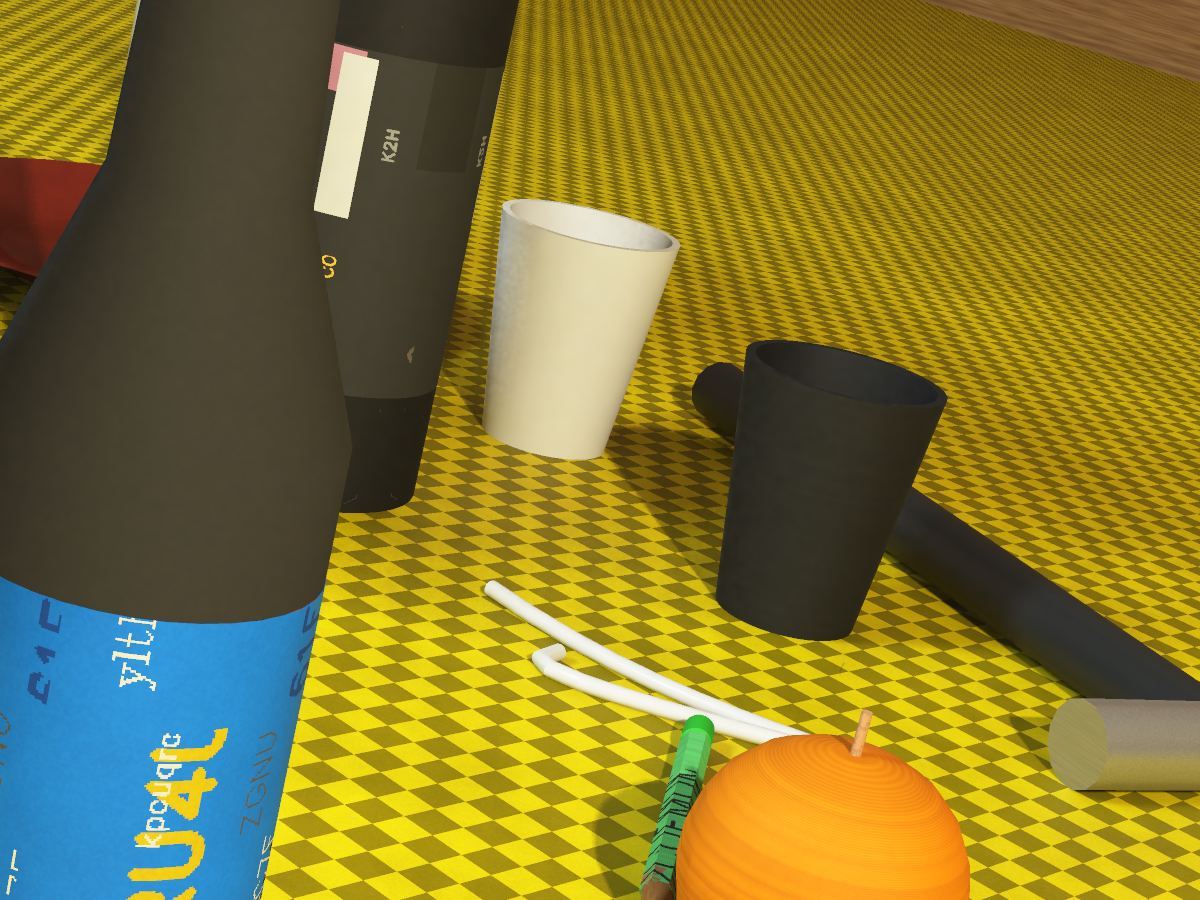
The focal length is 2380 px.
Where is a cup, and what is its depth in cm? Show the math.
Position in the image: (568, 323)
Edge pixels: (492, 313), (640, 350)
Apparent size = sqrt((640 - 492)^2 + (350 - 313)^2) = 153 px
Actual size ≈ 5.7 cm
Depth = focal length * actual size / apparent size = 2380 * 5.7 / 153 = 88.7 cm
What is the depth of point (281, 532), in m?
0.36
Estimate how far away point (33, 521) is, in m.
0.36
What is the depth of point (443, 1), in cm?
72.9
